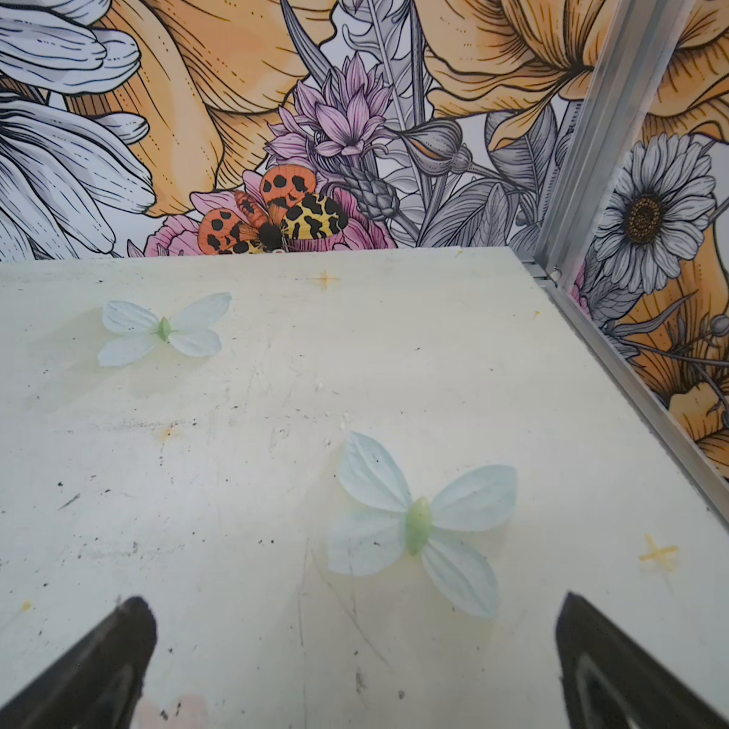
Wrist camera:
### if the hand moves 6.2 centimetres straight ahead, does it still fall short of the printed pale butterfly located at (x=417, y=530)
yes

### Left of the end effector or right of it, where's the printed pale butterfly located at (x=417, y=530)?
right

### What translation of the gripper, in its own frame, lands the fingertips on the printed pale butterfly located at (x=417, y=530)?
3.5 centimetres to the right, 7.4 centimetres down, 9.7 centimetres forward

